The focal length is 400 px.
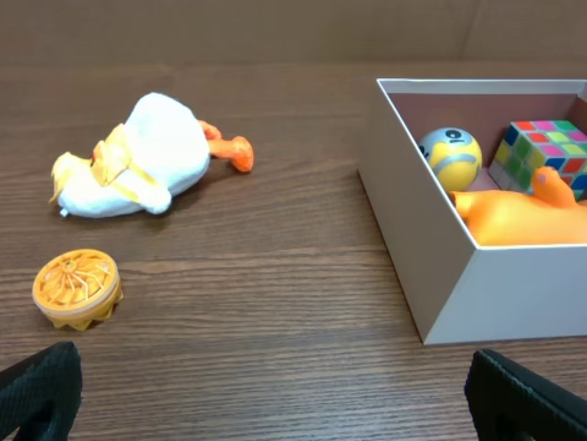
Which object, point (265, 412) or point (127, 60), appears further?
point (127, 60)

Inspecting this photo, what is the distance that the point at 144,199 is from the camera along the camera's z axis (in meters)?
0.303

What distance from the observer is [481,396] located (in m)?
0.091

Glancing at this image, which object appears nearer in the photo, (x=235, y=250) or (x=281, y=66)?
(x=235, y=250)

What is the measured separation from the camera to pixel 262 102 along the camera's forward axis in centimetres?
48.9

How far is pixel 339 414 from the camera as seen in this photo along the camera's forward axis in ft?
0.730

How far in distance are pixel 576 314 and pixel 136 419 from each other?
269 millimetres

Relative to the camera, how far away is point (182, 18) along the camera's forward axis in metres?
0.527

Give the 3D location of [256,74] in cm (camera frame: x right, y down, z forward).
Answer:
(-5.2, -20.2, 54.9)

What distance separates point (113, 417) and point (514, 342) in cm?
25.1

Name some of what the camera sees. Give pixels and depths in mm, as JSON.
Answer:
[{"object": "round toy", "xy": [76, 289], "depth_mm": 243}, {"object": "duck", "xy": [135, 157], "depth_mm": 298}]

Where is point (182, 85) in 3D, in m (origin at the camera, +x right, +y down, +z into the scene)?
(-0.145, -0.176, 0.512)

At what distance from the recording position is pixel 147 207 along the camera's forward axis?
11.93 inches

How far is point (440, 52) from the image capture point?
0.615m

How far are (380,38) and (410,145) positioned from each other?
15.20 inches

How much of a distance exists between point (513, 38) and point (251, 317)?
24.07 inches

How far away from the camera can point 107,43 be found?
1.749ft

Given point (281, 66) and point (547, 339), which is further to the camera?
point (281, 66)
